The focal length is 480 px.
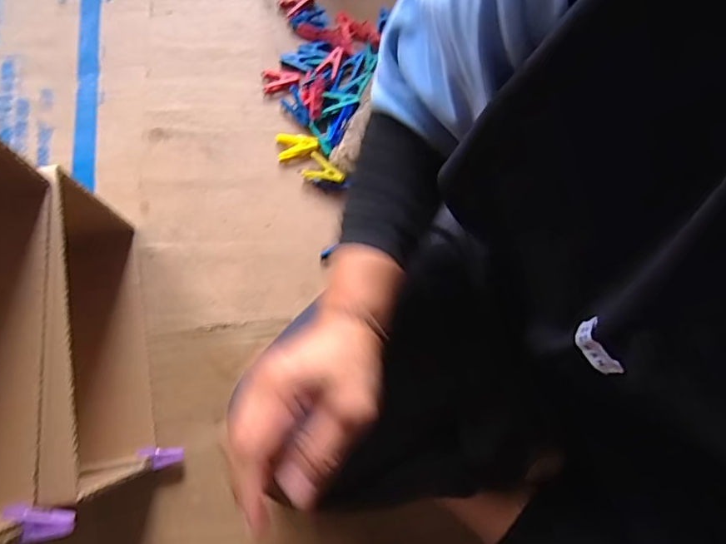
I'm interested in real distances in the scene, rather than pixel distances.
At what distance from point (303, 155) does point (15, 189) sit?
0.351 m

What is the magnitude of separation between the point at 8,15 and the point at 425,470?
802 millimetres

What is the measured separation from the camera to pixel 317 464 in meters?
0.270

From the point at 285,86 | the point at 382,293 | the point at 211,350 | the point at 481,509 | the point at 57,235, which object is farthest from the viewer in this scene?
the point at 285,86

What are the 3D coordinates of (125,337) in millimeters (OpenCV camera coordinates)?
(-289, 79, 562)

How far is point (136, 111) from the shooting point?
62.9 cm

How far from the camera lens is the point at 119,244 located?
0.579m

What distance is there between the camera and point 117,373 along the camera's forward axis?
553 millimetres

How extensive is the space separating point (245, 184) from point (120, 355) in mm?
268

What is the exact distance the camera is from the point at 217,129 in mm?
647

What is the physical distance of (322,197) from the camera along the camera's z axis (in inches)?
25.23

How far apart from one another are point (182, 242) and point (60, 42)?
35.6 centimetres

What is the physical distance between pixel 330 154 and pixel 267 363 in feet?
1.338

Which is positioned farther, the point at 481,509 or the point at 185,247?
the point at 185,247

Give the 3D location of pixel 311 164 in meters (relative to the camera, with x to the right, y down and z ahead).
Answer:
(-0.069, -0.144, 0.640)

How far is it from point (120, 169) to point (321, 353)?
47.7 cm

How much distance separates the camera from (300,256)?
0.617m

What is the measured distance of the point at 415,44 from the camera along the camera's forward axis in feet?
1.037

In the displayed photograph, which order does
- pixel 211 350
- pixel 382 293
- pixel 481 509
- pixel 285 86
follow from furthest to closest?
pixel 285 86 → pixel 211 350 → pixel 481 509 → pixel 382 293

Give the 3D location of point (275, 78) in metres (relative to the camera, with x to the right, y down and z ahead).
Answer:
(-0.124, -0.272, 0.666)

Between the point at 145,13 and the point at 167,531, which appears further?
the point at 145,13

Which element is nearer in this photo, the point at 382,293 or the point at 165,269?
the point at 382,293

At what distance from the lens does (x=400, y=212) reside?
338 millimetres
